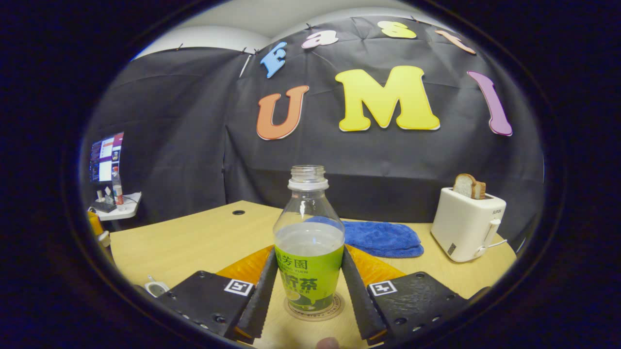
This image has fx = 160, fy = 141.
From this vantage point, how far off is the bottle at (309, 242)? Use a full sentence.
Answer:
The bottle at (309, 242) is at a depth of 10.5 cm.
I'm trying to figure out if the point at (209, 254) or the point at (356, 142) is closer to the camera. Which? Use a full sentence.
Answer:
Of the two, the point at (209, 254) and the point at (356, 142), the one nearest the camera is the point at (209, 254).
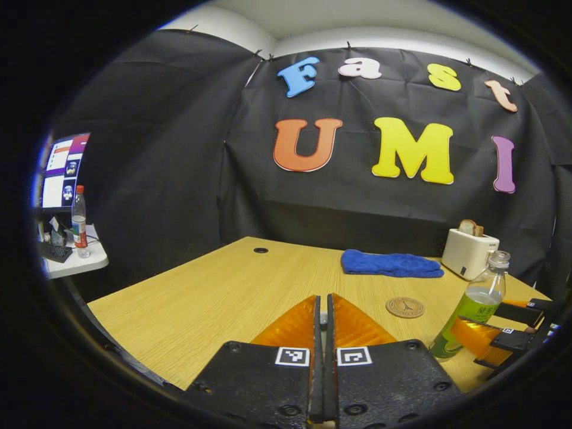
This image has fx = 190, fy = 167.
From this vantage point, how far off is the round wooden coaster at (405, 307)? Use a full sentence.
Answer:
The round wooden coaster at (405, 307) is at a depth of 28.0 cm.
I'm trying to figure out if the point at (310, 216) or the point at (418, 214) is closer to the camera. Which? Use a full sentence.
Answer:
Of the two, the point at (310, 216) and the point at (418, 214), the one nearest the camera is the point at (418, 214).
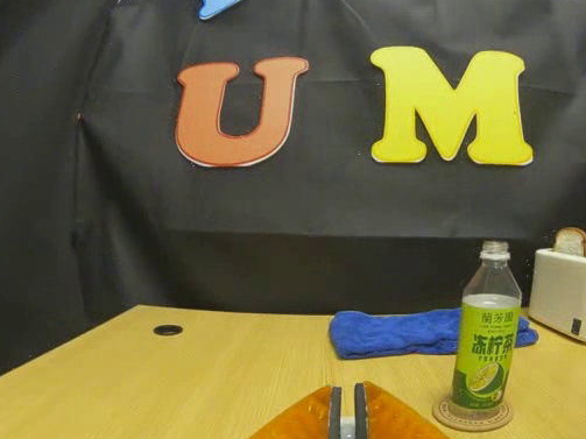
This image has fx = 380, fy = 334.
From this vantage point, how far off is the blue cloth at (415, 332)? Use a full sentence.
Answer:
The blue cloth at (415, 332) is at a depth of 51.4 cm.
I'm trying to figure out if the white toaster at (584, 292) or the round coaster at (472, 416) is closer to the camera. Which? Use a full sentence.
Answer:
Of the two, the white toaster at (584, 292) and the round coaster at (472, 416), the one nearest the camera is the round coaster.
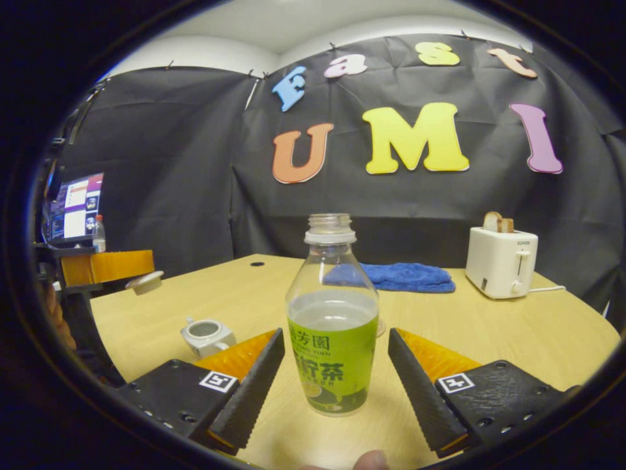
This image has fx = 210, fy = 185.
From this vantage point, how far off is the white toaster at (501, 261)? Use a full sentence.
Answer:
The white toaster at (501, 261) is at a depth of 31.1 cm.
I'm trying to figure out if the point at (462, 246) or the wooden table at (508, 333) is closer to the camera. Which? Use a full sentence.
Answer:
Of the two, the point at (462, 246) and the wooden table at (508, 333), the one nearest the camera is the wooden table at (508, 333).
